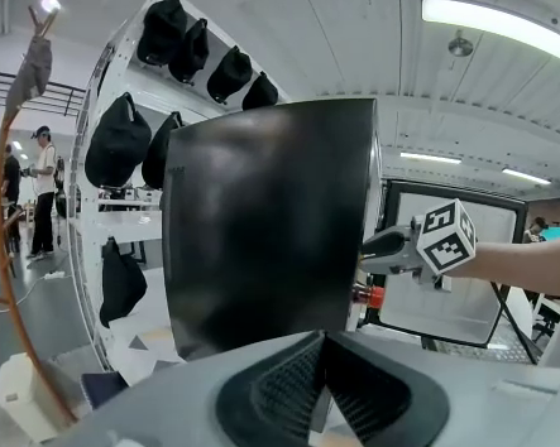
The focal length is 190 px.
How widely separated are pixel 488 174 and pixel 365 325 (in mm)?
5814

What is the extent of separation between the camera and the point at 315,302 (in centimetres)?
19.4

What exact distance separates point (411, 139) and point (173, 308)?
4641mm

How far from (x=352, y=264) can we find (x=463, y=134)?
13.943 feet

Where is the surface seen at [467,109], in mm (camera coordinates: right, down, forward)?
(2458, -1707, 1653)

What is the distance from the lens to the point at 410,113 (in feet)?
7.94

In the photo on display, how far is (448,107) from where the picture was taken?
180.1 centimetres

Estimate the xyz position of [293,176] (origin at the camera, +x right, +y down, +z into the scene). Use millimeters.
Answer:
(14, -50, 198)

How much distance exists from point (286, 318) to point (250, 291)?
0.06m

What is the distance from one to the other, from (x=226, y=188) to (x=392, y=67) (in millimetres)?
2681

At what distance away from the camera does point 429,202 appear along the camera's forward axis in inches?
16.16

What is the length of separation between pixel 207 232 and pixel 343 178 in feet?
0.64

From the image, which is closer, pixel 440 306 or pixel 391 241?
pixel 391 241

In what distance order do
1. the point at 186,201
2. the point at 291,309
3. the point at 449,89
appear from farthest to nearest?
the point at 449,89 > the point at 186,201 > the point at 291,309

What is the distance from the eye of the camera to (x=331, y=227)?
0.593 feet

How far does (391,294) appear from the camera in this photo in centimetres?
46.2

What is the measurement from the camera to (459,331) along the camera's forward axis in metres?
0.33

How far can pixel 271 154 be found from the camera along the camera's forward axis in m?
0.21

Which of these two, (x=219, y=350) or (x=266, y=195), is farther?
(x=219, y=350)

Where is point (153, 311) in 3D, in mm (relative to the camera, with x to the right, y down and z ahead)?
(-432, 277, 567)

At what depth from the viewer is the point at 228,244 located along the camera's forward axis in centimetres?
24.9

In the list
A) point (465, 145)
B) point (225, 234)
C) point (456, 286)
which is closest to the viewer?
point (225, 234)

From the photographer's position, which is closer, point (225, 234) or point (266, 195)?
point (266, 195)
